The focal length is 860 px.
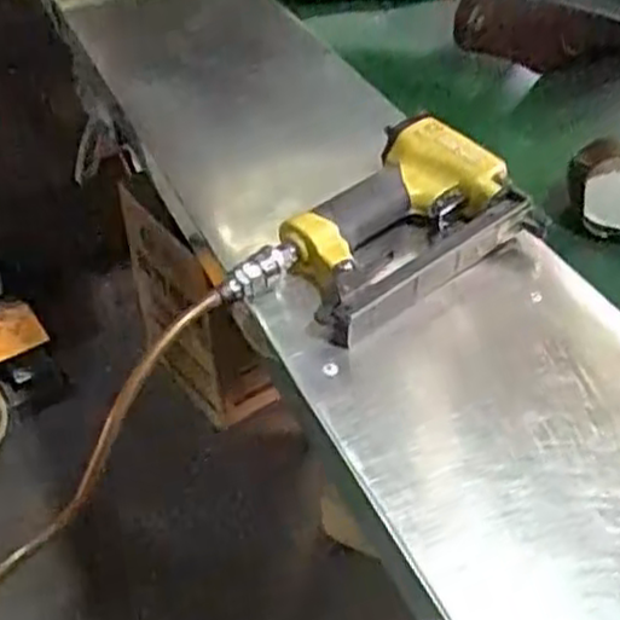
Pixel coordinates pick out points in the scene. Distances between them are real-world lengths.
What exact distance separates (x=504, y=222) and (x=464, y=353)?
11.6 centimetres

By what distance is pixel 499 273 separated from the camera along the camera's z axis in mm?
607

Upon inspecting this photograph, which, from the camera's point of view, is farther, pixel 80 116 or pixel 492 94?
pixel 80 116

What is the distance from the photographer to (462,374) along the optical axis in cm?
53.3

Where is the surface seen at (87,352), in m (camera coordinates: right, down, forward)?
(-0.378, 0.072, 1.474)

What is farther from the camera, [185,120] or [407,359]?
[185,120]

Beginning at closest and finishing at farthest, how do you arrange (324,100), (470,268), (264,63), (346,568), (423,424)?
(423,424) → (470,268) → (264,63) → (324,100) → (346,568)

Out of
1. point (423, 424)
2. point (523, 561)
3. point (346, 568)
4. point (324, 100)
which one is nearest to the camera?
point (523, 561)

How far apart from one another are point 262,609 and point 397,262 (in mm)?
872

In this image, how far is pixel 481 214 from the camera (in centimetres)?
61.2

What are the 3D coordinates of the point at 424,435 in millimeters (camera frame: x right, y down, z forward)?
(66, 72, 497)

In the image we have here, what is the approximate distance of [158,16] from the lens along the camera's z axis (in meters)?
1.05

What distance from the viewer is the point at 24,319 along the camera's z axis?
1405 mm

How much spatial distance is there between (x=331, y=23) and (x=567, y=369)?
0.64 m

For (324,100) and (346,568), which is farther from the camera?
(346,568)

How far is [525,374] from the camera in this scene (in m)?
0.53

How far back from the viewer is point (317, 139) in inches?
43.62

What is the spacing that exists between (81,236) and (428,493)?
116.4 cm

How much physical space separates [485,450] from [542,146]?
1.815 ft

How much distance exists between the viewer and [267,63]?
89.9cm

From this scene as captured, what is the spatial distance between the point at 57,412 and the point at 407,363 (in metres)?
1.06

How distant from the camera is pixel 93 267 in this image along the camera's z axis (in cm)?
154.1

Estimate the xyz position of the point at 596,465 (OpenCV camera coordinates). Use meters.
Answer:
(0.160, 0.087, 0.480)
